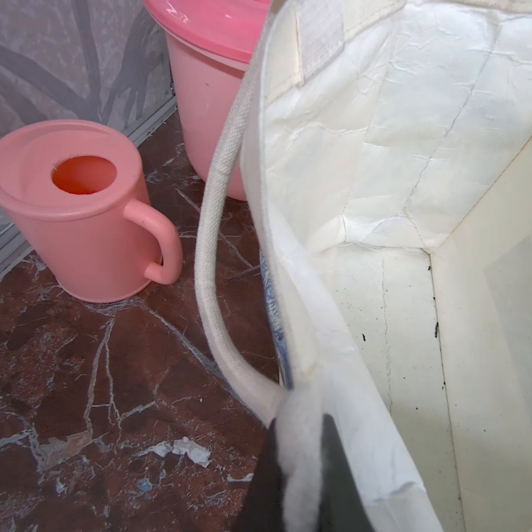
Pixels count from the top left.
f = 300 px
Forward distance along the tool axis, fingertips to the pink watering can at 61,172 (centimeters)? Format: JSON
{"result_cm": 15.8}
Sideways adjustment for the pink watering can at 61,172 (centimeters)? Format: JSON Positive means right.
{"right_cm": -17.3}
